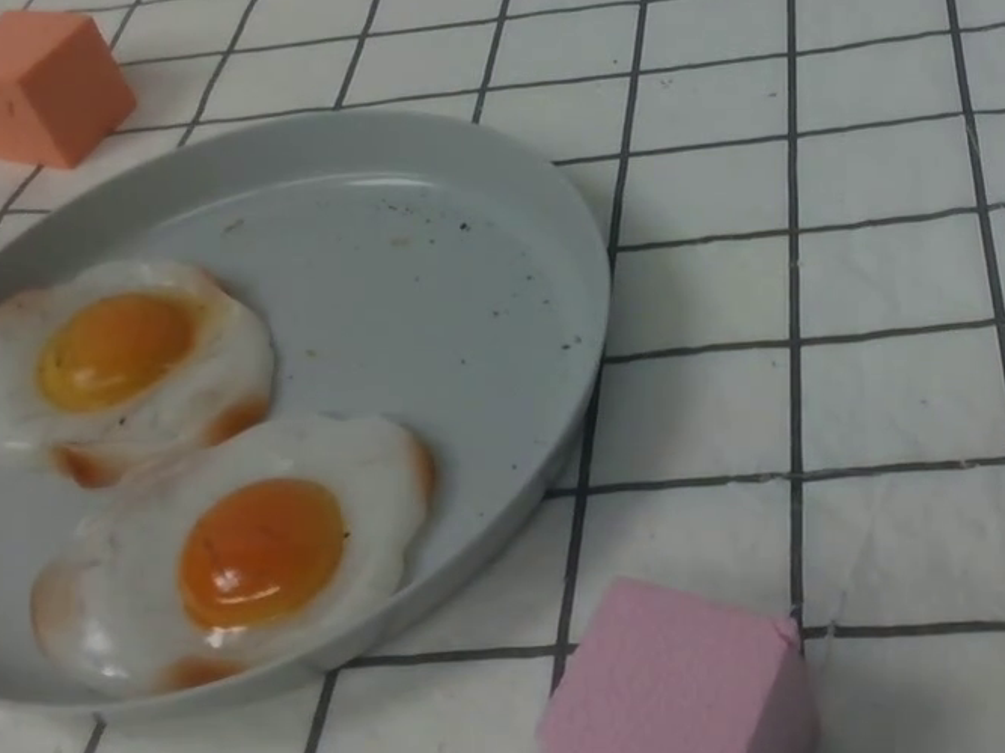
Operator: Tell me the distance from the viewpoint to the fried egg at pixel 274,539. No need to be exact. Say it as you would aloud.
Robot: thirty centimetres
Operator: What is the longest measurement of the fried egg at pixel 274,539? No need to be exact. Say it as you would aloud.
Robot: nine centimetres
